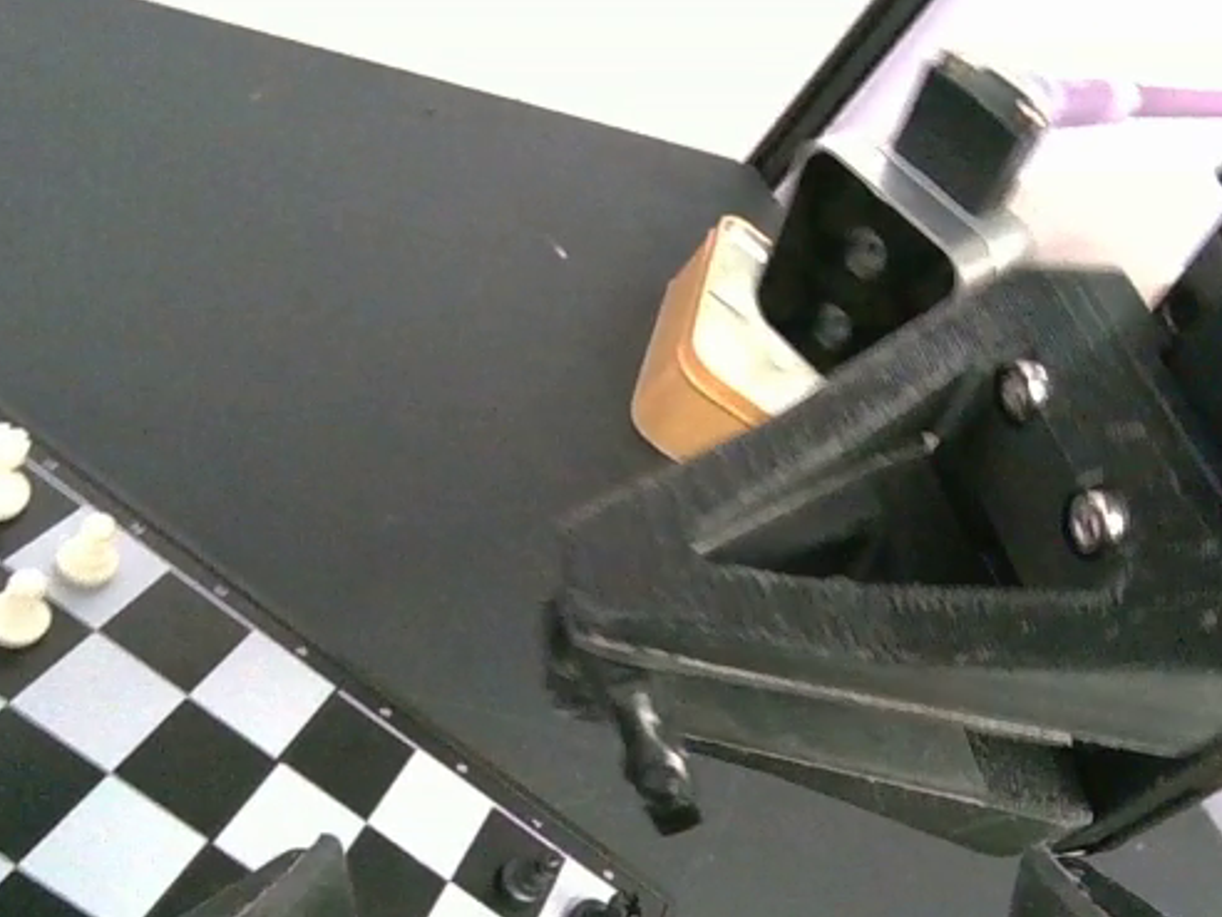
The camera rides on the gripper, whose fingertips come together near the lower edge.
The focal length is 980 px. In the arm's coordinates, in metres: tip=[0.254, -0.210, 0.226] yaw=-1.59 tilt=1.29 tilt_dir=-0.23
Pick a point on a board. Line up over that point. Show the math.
Board: at (88, 781)
Going straight down, the gripper lands: below the image
Gap right in the image ≈ -0.055 m
Gap up in the image ≈ 0.095 m
Image right, in the arm's axes = (cos(yaw), sin(yaw)) = (cos(-1.59), sin(-1.59)) = (-0.019, -1.000)
Image up, in the arm's axes = (-sin(yaw), cos(yaw)) = (1.000, -0.019)
Move = gap right * image right + gap up * image up = -0.055 * (-0.019, -1.000) + 0.095 * (1.000, -0.019) = (0.096, 0.053) m
New position = tip + move = (0.254, -0.210) + (0.096, 0.053) = (0.350, -0.157) m
Length of the move = sqrt(0.096^2 + 0.053^2) = 0.110 m
Lined up before moving (within 0.02 m)? 0.110 >= 0.02, so no
